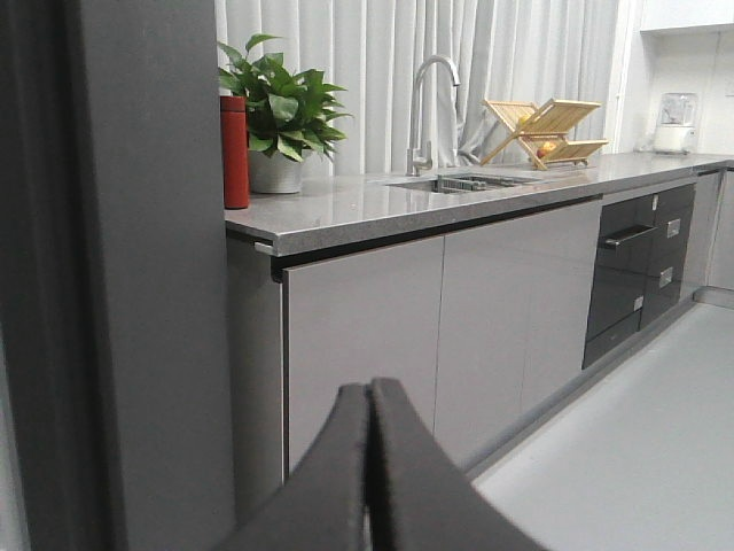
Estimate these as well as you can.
Prompt: Is the spot at (93,396) more remote from the camera than the spot at (274,401)? Return a boolean.
Response: false

Prompt: Estimate the real-world distance between the spot at (381,331) and the spot at (71,121). [centimetres]
Response: 82.1

Prompt: Depth reading at the plant near (281,110) (centimetres)?
Response: 115.4

Prompt: Point to a red bottle, then give the depth in centimetres.
Response: (234,150), 109.9 centimeters

